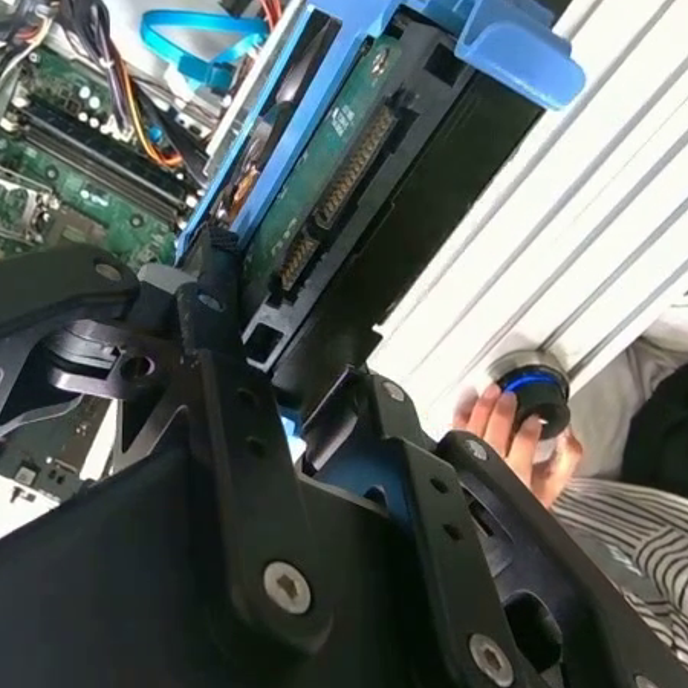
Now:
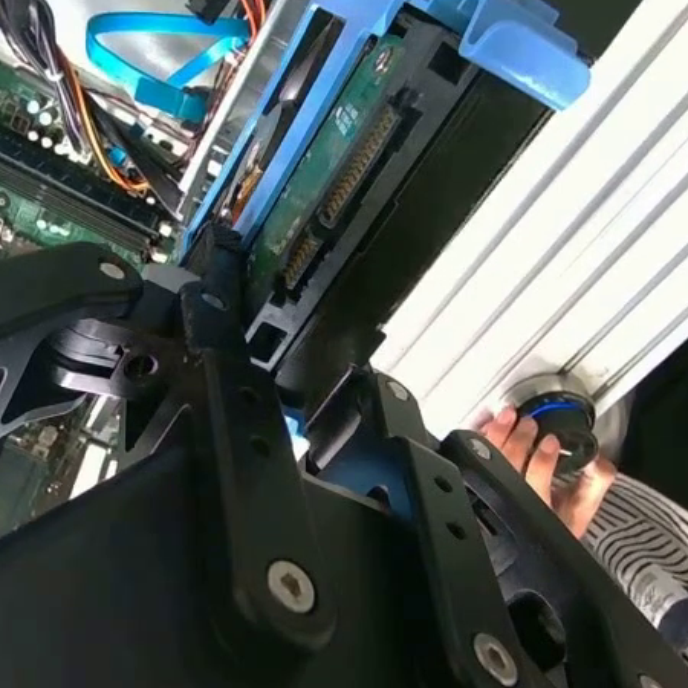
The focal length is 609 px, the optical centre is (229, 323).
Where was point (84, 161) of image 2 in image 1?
[125, 139]
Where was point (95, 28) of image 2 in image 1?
[149, 20]
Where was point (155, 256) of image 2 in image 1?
[181, 224]
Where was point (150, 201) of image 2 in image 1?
[179, 176]
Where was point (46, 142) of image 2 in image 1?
[94, 123]
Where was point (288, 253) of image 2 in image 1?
moved
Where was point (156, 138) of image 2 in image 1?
[187, 123]
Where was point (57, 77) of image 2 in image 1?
[109, 64]
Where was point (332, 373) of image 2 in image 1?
moved
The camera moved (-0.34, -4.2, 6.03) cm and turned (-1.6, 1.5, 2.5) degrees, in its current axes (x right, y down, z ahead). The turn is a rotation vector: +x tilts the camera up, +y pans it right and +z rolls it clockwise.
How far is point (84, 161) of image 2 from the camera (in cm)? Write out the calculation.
Match in image 1: (125, 139)
Lens distortion: small
Without the rotation = (125, 139) rotated by (1.6, -1.5, -2.5) degrees = (99, 124)
Disparity in y = 124 - 161 = -37 px
Pixels from centre = 124 - 323 = -199 px
Depth = (focal length * move down - pixels from centre * move ahead) / disparity = (609 * (-4.2) - (-199) * 6.03) / (-37) = (-2557.8 - (-1199.97)) / (-37) = -1357.83 / (-37) = 36.7 cm
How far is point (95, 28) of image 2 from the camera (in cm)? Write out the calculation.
Match in image 1: (149, 20)
Lens distortion: small
Without the rotation = (149, 20) rotated by (1.6, -1.5, -2.5) degrees = (118, 1)
Disparity in y = 1 - 28 = -27 px
Pixels from centre = 1 - 323 = -322 px
Depth = (focal length * move down - pixels from centre * move ahead) / disparity = (609 * (-4.2) - (-322) * 6.03) / (-27) = (-2557.8 - (-1941.66)) / (-27) = -616.14 / (-27) = 22.8 cm
